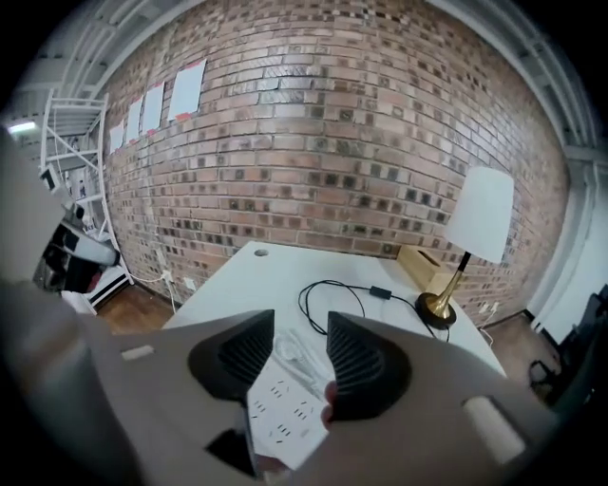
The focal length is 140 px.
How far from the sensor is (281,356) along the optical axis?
191mm

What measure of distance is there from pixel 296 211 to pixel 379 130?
43.8 cm

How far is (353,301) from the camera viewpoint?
1.149 feet

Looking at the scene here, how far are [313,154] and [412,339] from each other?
21.69 inches

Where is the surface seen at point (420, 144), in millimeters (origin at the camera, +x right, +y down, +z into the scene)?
(451, -370, 394)

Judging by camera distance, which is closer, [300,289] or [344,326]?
[344,326]

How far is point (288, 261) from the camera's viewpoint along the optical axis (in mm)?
510

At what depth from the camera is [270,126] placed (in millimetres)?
440

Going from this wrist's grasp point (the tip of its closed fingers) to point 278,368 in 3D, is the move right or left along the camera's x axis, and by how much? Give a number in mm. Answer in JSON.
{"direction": "left", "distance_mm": 29}

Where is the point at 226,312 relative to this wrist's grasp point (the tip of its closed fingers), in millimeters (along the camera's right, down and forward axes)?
(-164, 108, 174)

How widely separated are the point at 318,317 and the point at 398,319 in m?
0.203

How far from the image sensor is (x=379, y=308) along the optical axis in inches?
12.94

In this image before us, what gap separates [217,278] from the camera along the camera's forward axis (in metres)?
0.378

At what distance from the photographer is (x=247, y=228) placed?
1.999ft

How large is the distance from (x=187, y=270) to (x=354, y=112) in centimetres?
118.6

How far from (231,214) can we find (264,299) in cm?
43.0

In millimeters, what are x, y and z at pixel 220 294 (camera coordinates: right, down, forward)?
(-209, 138, 325)

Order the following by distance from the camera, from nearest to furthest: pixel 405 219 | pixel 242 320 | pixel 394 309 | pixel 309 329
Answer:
1. pixel 242 320
2. pixel 309 329
3. pixel 394 309
4. pixel 405 219

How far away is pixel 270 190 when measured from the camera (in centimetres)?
53.5

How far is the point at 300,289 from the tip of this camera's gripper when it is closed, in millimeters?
287

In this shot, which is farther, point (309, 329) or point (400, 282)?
point (400, 282)

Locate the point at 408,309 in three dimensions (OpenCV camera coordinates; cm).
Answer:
(29.1, 18.9, 31.7)

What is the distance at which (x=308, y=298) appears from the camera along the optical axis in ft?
1.158

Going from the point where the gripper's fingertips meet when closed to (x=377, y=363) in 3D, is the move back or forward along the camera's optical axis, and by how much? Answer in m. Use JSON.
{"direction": "back", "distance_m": 0.057}

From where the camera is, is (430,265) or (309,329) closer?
(309,329)

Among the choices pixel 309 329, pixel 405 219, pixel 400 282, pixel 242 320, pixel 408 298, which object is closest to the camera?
pixel 242 320

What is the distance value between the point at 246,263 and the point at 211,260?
0.391 metres
